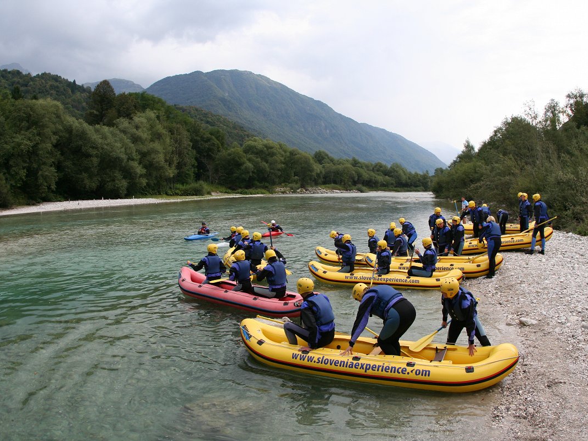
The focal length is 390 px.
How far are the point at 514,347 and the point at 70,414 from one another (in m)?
7.56

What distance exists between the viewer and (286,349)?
7.72 meters

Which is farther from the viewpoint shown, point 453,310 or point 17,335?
point 17,335

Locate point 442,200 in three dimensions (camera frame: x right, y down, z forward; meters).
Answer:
(24.74, -3.33, 64.12)

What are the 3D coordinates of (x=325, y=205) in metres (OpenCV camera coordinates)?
(4.34, -1.97, 52.60)

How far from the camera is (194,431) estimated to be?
19.6ft

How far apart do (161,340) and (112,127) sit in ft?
215

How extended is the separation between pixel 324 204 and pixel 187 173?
115 feet

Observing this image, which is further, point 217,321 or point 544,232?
point 544,232

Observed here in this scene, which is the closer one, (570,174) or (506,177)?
(570,174)

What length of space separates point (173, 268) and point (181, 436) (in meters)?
10.9

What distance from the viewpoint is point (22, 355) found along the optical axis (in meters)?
8.62

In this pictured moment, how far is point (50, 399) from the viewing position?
696cm

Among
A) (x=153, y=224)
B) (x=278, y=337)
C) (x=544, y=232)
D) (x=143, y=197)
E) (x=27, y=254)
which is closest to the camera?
(x=278, y=337)

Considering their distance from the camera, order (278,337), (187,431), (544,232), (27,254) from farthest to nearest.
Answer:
1. (27,254)
2. (544,232)
3. (278,337)
4. (187,431)

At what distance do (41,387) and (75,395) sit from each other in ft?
2.70

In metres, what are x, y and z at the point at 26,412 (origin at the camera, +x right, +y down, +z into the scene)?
(-4.44, 3.19, 6.58)

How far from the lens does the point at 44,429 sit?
614 centimetres

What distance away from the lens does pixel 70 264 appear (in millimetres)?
17045

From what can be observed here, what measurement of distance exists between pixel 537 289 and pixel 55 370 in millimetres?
11757

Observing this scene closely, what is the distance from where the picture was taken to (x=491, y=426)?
5585mm

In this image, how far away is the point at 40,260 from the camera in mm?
17981

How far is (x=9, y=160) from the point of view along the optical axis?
44.3 meters
